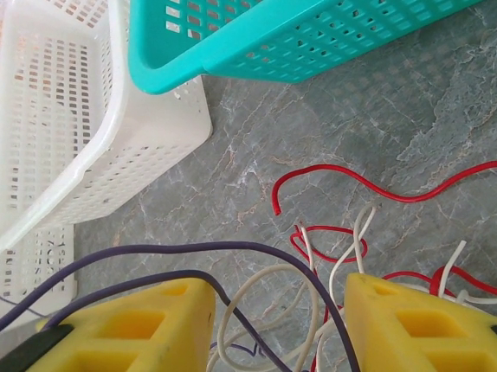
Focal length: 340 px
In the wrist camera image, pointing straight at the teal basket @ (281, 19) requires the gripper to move up.
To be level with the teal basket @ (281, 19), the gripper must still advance six centimetres.
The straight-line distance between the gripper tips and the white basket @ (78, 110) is forty-two centimetres.
